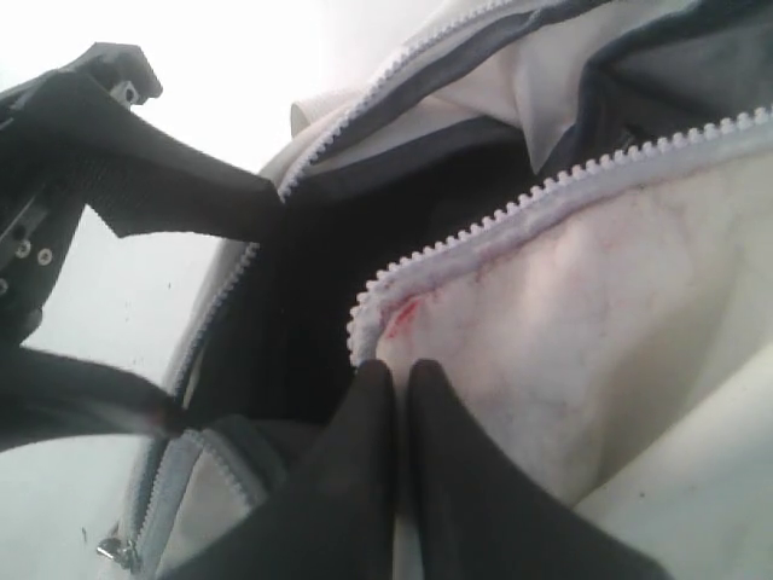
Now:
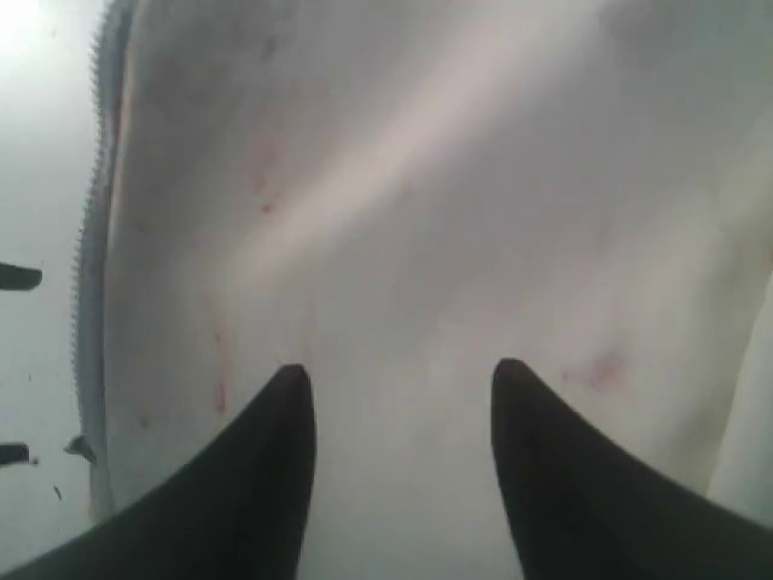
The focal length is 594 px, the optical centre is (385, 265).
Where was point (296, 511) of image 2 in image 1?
on the gripper
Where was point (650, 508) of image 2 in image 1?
on the gripper
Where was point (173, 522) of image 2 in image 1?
on the gripper
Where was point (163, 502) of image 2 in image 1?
on the gripper
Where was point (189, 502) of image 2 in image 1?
on the gripper
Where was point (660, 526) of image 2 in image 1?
on the gripper
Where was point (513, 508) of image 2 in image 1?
on the gripper
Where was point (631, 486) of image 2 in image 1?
on the gripper
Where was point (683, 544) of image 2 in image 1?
on the gripper
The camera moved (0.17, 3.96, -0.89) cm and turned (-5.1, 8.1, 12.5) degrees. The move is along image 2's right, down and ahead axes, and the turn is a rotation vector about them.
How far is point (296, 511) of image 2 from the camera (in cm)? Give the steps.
Match in image 1: it moves with the camera, so can't triangulate
Depth ≈ 10.4 cm
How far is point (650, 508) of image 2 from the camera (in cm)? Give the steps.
Match in image 1: it moves with the camera, so can't triangulate
Depth ≈ 6.8 cm
